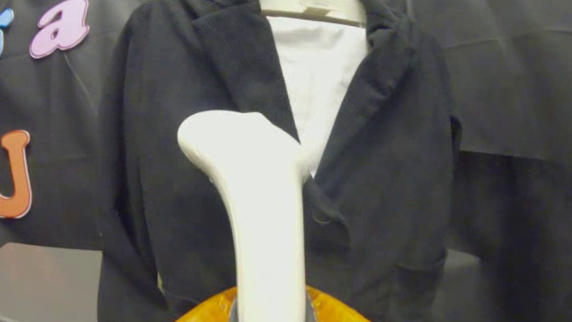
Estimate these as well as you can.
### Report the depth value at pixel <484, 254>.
about 65.2 centimetres

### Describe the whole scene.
A dark jacket with a pale lining hangs on a light-coloured hanger in front of black cloth. Colourful letter shapes, including a pink "a" and an orange one below it, are on the left side. A white, curved part, probably the gripper's, rises from the bottom in front of the jacket, with something orange at its base.

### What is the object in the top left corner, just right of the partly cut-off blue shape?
A pink letter "a"

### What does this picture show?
It shows a dark jacket on a hanger against a black backdrop with colourful letters at the left and a white gripper-like part in the foreground.

